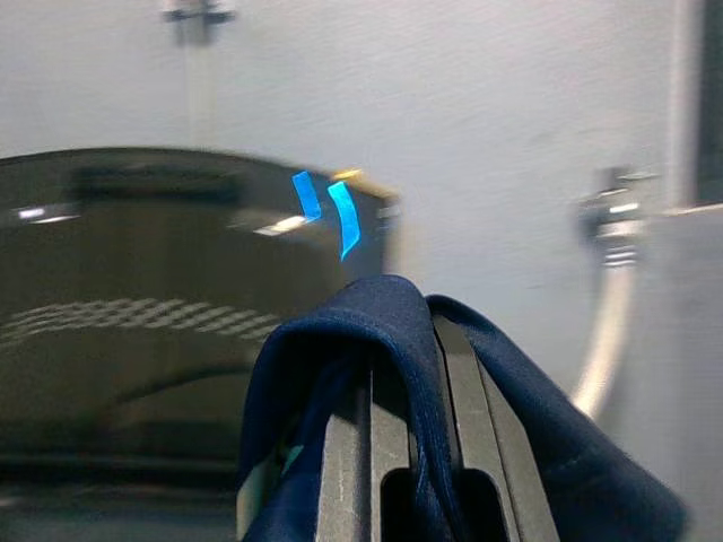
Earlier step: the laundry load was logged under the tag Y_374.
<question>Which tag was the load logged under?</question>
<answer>Y_374</answer>
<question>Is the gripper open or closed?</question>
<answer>The gripper is closed.</answer>
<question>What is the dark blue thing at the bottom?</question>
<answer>It is a piece of dark blue fabric.</answer>
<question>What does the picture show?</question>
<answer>A gripper holds dark blue cloth in front of a dark, glossy curved panel, with a pale wall, a metal fitting and a pale hose behind it.</answer>
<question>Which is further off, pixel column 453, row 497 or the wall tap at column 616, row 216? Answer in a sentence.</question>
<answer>The wall tap at column 616, row 216 lies farther out.</answer>
